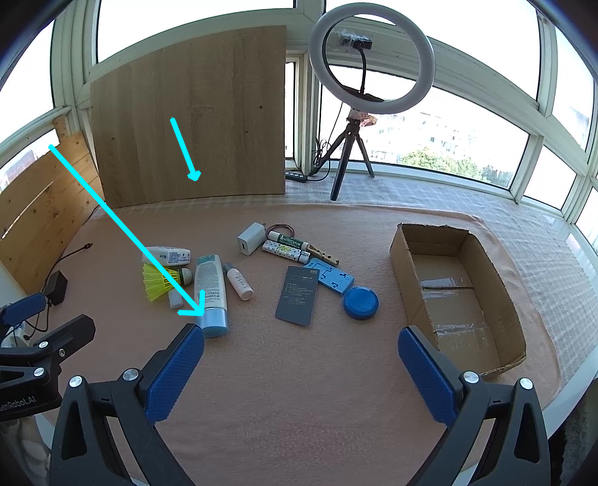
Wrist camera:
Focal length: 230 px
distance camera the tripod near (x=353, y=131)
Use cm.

46.8 centimetres.

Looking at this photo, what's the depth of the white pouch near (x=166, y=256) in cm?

30.3 centimetres.

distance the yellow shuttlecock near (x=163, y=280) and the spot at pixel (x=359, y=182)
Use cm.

52.6 centimetres.

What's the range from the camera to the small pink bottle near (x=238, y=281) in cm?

32.5 centimetres.

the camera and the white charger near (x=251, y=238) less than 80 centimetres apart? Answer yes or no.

Yes.

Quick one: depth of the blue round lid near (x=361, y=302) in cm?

31.2 centimetres.

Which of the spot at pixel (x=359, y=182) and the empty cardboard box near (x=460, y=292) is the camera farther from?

The spot at pixel (x=359, y=182).

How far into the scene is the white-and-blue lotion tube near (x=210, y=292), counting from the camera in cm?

30.1 centimetres.

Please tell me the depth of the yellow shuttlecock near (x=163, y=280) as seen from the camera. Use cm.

30.6 centimetres.

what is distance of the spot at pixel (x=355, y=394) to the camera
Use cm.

23.5 centimetres.

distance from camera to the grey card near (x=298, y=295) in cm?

33.0 centimetres.

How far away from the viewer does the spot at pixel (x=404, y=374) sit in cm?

24.8 centimetres.

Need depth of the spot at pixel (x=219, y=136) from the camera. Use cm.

44.2 centimetres.

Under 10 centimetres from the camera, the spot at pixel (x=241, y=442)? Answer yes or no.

No.

